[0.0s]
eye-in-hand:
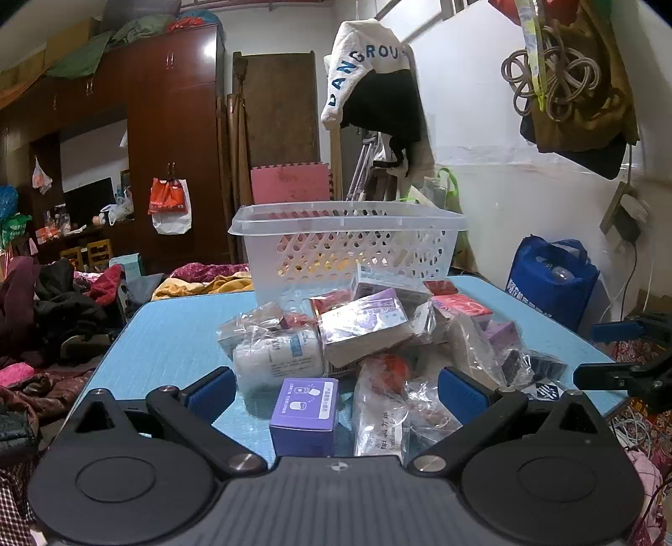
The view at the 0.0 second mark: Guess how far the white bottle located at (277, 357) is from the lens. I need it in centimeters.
I'd estimate 23.8 cm.

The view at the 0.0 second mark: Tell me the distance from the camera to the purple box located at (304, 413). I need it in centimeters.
Looks like 18.1 cm.

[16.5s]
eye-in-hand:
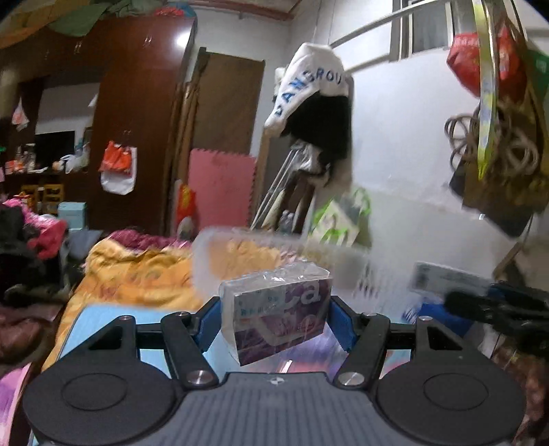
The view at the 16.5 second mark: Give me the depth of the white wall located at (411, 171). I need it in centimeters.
Its depth is about 90.1 cm.

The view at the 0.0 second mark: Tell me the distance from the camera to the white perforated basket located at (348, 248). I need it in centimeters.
It's roughly 33.2 cm from the lens.

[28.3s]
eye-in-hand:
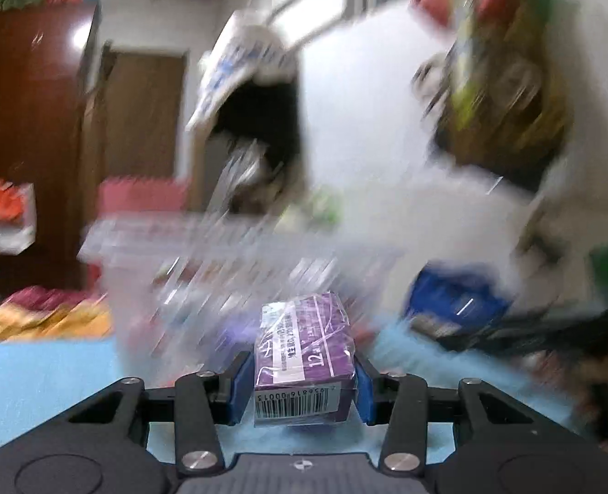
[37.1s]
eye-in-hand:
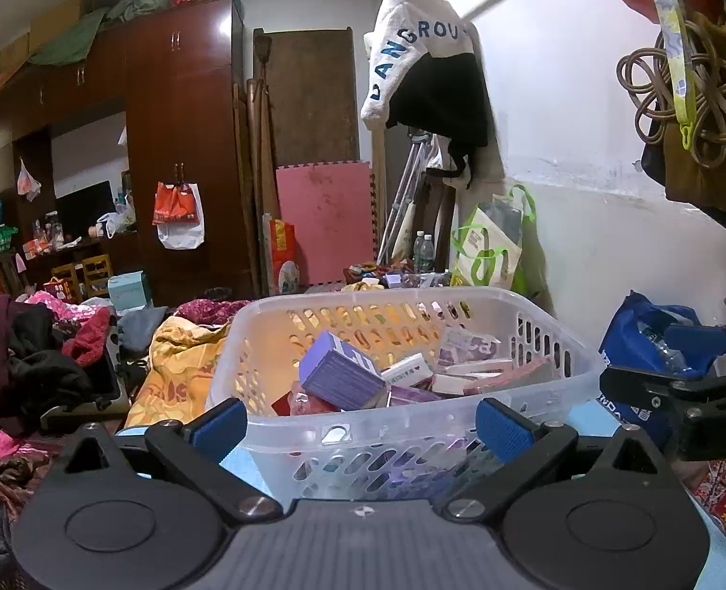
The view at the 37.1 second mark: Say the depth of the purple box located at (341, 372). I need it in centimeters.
That's 26.2 cm.

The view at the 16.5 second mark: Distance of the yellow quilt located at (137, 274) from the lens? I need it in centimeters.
Close to 89.3 cm.

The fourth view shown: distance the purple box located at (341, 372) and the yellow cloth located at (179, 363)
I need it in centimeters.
88.6 cm

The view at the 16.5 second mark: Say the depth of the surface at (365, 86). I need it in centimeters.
Its depth is about 114.7 cm.

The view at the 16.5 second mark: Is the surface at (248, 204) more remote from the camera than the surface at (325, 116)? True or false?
true

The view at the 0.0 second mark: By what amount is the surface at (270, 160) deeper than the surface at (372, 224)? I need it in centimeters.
It's 233.6 cm deeper.

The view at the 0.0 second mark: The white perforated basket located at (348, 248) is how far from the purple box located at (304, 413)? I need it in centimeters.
I'd say 19.8 cm.

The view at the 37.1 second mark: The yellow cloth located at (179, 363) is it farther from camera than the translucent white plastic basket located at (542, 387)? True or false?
true

